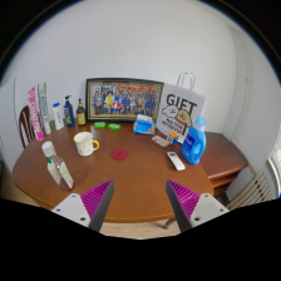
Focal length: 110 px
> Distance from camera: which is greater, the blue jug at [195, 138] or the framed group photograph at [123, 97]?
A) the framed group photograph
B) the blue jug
A) the framed group photograph
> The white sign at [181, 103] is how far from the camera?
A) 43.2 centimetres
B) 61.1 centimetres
B) 61.1 centimetres
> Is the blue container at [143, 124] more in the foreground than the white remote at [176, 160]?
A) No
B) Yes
A) No
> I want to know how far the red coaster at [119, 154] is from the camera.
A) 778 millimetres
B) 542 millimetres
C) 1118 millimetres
B) 542 millimetres
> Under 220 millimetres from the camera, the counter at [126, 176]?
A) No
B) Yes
A) No
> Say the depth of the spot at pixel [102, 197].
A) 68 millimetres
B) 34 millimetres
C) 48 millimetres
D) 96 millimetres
D) 96 millimetres
